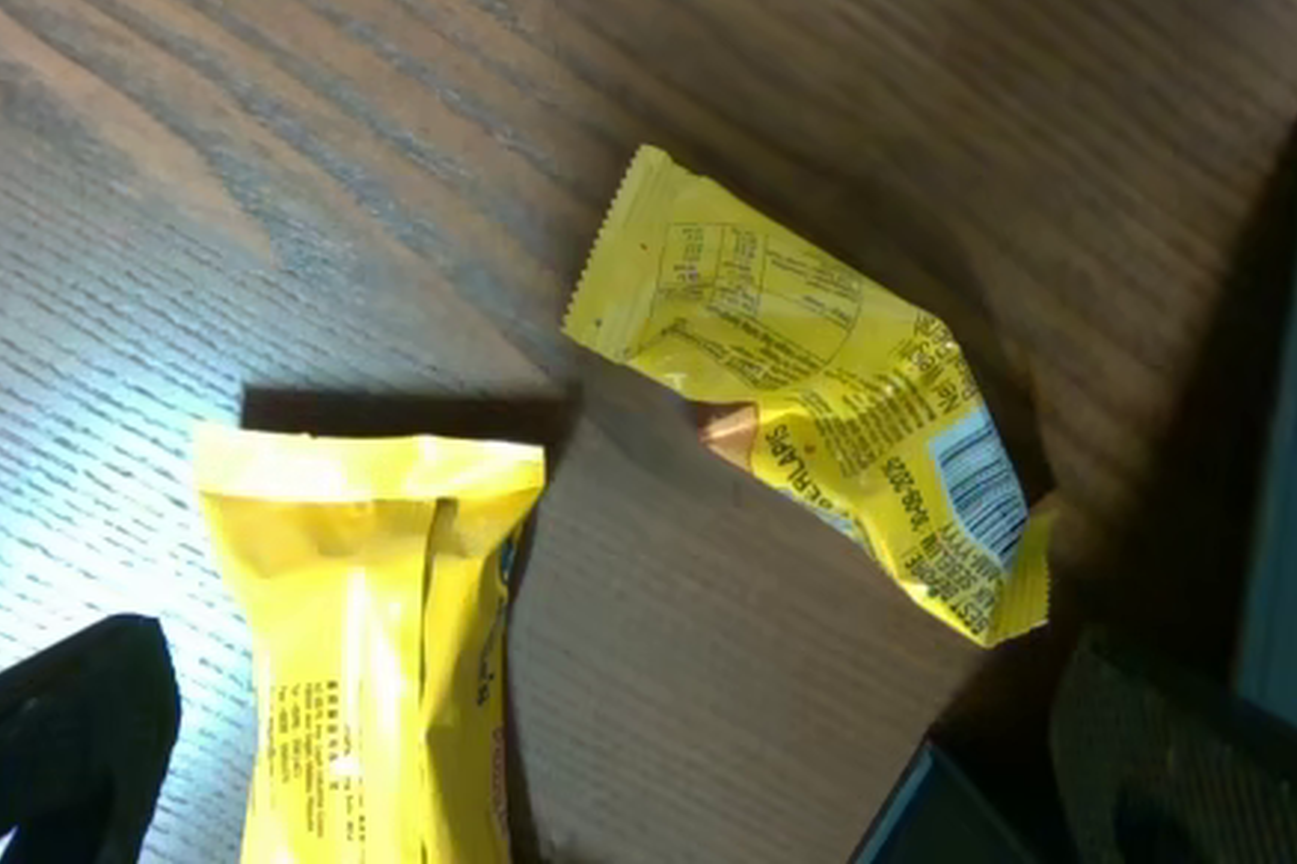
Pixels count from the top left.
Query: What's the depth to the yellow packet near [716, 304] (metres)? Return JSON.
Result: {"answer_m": 0.162}
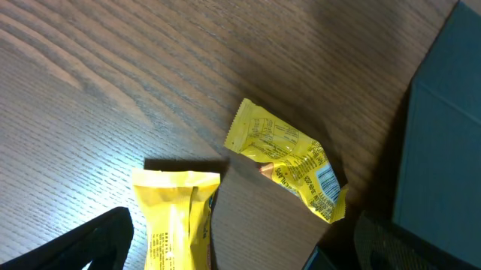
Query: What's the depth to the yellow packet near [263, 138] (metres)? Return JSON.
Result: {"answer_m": 0.165}
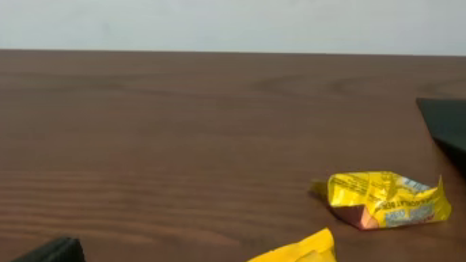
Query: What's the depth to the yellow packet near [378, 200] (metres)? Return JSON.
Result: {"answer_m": 0.331}
